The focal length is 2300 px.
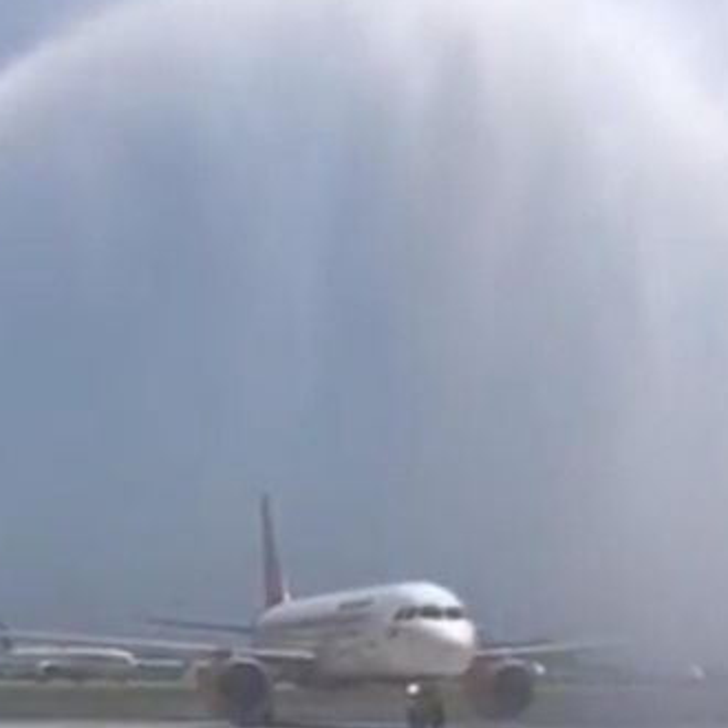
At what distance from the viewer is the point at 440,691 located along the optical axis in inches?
2373

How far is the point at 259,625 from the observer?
242 feet

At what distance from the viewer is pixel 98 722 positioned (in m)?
60.7

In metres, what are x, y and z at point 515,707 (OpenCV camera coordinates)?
(4.15, 9.44, 63.59)

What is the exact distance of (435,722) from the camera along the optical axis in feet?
190

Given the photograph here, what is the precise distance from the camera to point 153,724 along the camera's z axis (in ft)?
196

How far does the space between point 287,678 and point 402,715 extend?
22.4ft

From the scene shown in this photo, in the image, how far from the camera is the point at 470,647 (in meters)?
60.1

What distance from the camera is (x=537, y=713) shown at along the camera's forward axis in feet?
245

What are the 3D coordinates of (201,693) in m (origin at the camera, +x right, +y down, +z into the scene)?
(-4.34, 8.83, 61.60)

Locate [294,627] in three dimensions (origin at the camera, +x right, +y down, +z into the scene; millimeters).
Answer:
(-2014, 7638, 66701)

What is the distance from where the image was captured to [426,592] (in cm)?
6065

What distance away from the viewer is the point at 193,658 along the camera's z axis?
7311cm

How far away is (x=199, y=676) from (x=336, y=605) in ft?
14.0
